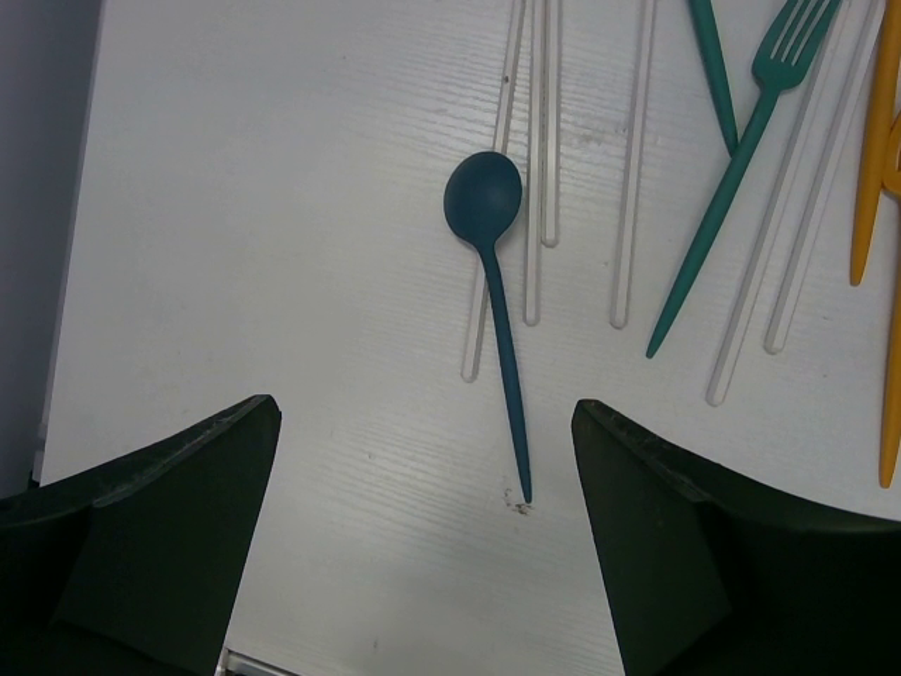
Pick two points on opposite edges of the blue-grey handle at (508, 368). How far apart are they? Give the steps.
Actual size ≈ 12.7 cm
Edge pixels: (488, 250), (531, 498)
Apparent size = √((531 − 488)² + (498 − 250)²) = 252 px
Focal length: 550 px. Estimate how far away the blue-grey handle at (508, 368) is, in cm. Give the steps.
Distance from the camera = focal length × actual size / apparent size = 550 × 12.7 / 252 = 27.7 cm
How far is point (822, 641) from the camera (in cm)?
5.7
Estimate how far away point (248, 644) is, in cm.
32.0
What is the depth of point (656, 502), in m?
0.092
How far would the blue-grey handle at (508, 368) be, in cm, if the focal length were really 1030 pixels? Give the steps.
Distance from the camera = focal length × actual size / apparent size = 1030 × 12.7 / 252 = 51.9 cm
